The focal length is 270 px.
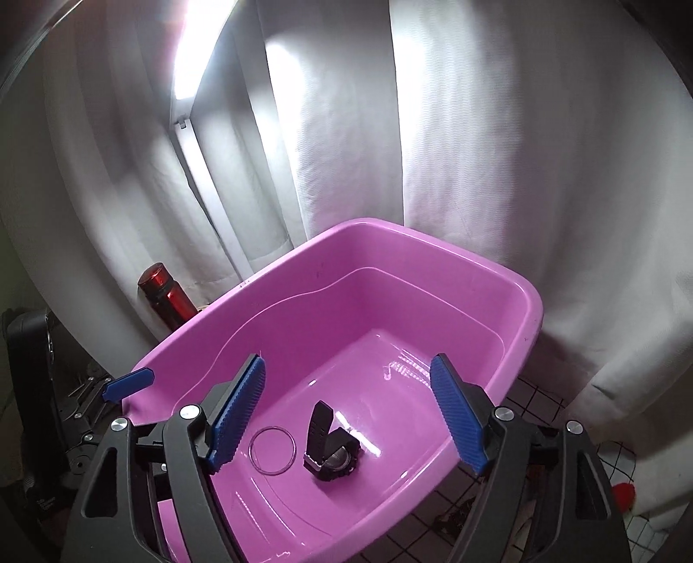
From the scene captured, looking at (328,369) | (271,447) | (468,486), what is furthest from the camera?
(328,369)

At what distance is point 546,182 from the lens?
15.9 centimetres

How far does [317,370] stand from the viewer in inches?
15.14

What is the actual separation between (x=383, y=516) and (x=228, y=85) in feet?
1.872

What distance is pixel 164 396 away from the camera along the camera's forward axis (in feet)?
0.758

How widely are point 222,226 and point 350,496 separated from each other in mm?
469

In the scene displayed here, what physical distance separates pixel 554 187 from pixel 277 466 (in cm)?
42.9

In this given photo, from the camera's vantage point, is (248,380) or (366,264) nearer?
(248,380)

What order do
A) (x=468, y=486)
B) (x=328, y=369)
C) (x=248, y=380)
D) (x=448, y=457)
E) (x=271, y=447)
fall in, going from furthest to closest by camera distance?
(x=328, y=369) → (x=271, y=447) → (x=468, y=486) → (x=448, y=457) → (x=248, y=380)

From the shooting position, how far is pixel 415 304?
323mm

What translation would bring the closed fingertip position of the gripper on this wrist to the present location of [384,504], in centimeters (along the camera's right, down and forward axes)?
(1.6, 7.3, -2.2)

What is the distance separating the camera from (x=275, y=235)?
0.543 meters

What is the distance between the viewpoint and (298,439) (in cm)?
31.4

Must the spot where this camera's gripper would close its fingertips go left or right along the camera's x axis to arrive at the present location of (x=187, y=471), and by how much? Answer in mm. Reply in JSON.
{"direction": "left", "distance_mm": 43}

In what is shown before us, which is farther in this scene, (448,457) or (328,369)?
(328,369)

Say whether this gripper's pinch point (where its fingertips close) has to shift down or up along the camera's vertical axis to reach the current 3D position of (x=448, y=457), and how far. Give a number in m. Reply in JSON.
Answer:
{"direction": "down", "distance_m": 0.052}

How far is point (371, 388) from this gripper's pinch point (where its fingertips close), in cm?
24.4

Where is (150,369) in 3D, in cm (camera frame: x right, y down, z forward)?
(-19.2, 7.3, 19.6)

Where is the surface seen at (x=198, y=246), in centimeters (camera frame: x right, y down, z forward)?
(-29.4, -9.0, 45.0)

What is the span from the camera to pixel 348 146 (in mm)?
264

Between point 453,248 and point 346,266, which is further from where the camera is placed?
point 346,266

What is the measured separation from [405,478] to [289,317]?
0.240m

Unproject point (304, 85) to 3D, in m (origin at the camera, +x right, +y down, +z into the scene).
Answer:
(-0.048, -0.210, 0.207)

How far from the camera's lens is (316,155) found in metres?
0.259

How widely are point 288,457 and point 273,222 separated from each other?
435mm

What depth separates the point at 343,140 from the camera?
25.7 cm

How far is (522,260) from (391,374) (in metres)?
0.232
